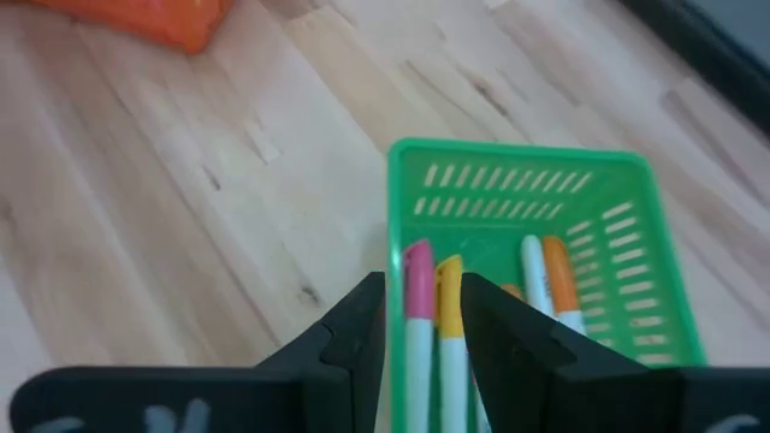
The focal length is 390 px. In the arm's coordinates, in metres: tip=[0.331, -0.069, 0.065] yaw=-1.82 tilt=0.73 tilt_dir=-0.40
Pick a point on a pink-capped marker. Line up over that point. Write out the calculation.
Pink-capped marker: pixel (418, 256)
Spot straight below the gripper: (386, 317)
Gap right in the image ≈ 0.011 m
Gap up in the image ≈ 0.022 m
Image right, in the arm's axes = (cos(yaw), sin(yaw)) = (cos(-1.82), sin(-1.82)) = (-0.247, -0.969)
Image up, in the arm's axes = (-sin(yaw), cos(yaw)) = (0.969, -0.247)
Move = gap right * image right + gap up * image up = 0.011 * (-0.247, -0.969) + 0.022 * (0.969, -0.247) = (0.019, -0.016) m
Goal = tip + move = (0.331, -0.069) + (0.019, -0.016) = (0.350, -0.085) m
Length of the move = sqrt(0.019^2 + (-0.016)^2) = 0.025 m
Lined up before moving (within 0.02 m)? 0.025 >= 0.02, so no
